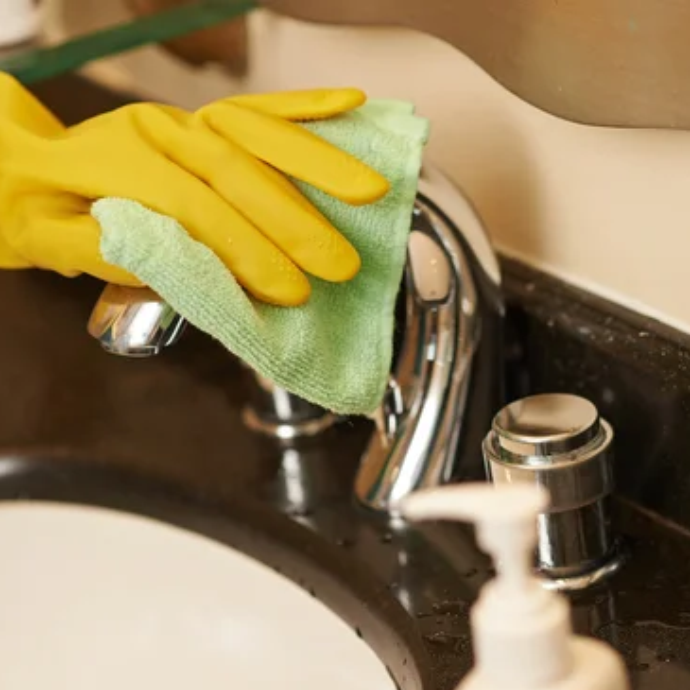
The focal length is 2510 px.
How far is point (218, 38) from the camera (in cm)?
122.3
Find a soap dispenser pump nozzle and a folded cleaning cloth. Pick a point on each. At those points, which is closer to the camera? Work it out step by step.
Soap dispenser pump nozzle: at (515, 586), depth ~ 81.4 cm
Folded cleaning cloth: at (333, 312), depth ~ 99.8 cm
Compare the depths: 81.4 < 99.8
Closer to the camera: soap dispenser pump nozzle
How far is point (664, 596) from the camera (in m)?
0.99
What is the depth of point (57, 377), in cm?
116.9
